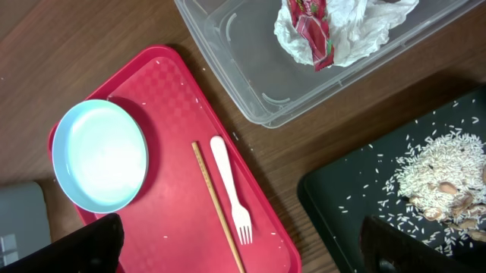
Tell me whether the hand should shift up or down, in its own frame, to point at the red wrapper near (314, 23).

up

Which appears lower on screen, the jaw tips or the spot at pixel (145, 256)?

the spot at pixel (145, 256)

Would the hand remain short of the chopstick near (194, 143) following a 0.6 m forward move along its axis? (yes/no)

no

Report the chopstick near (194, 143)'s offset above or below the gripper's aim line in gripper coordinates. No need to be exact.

down 4 in

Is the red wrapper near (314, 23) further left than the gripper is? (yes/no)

no

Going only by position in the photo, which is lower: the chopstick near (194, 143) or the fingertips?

the fingertips

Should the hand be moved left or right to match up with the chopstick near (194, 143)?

left

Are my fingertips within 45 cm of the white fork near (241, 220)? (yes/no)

yes

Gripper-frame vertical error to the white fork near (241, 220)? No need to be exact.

down 7 in

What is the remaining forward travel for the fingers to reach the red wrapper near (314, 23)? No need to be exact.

10 in

